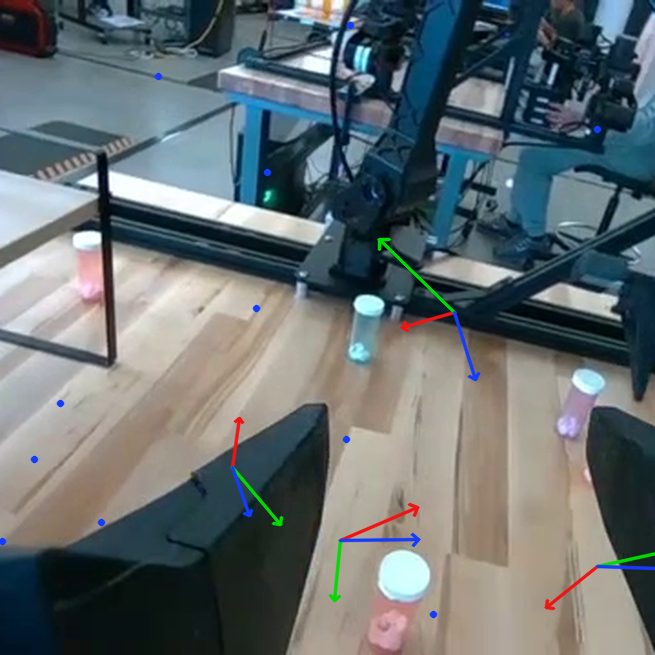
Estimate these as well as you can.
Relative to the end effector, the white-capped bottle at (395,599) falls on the left.
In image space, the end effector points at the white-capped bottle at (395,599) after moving down.
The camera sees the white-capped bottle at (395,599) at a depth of 30 centimetres.
